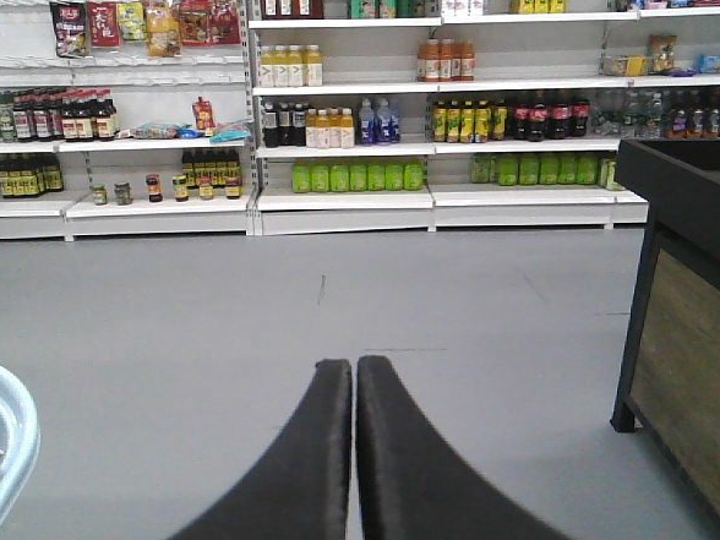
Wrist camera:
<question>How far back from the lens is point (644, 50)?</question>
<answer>roughly 3.01 m</answer>
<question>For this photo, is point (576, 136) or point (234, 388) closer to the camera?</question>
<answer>point (234, 388)</answer>
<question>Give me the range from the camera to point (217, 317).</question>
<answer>roughly 2.24 m</answer>
